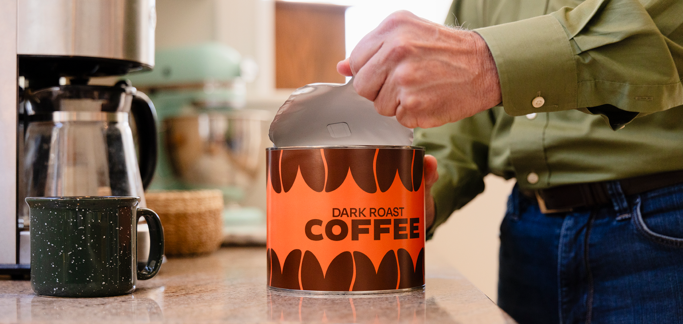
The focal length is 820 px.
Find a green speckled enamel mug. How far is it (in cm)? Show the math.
Location: (90, 245)
Edges: (31, 247), (162, 243)
Apparent span = √((162 − 31)² + (247 − 243)²) = 131 px
Physical span ≈ 10.7 cm
Distance = focal length × physical span / apparent span = 820 × 10.7 / 131 = 67.0 cm
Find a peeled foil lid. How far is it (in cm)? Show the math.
Location: (333, 119)
Edges: (276, 114), (411, 129)
Apparent span = √((411 − 276)² + (129 − 114)²) = 136 px
Physical span ≈ 11.8 cm
Distance = focal length × physical span / apparent span = 820 × 11.8 / 136 = 71.1 cm
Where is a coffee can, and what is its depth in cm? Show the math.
Location: (345, 219)
Edges: (268, 217), (423, 220)
Apparent span = √((423 − 268)² + (220 − 217)²) = 155 px
Physical span ≈ 12.7 cm
Distance = focal length × physical span / apparent span = 820 × 12.7 / 155 = 67.2 cm
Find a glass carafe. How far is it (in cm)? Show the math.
Location: (87, 143)
Edges: (20, 153), (155, 132)
Apparent span = √((155 − 20)² + (153 − 132)²) = 137 px
Physical span ≈ 13.5 cm
Distance = focal length × physical span / apparent span = 820 × 13.5 / 137 = 80.8 cm
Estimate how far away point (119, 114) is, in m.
0.835
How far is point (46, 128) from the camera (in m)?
0.804
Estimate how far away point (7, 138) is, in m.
0.769
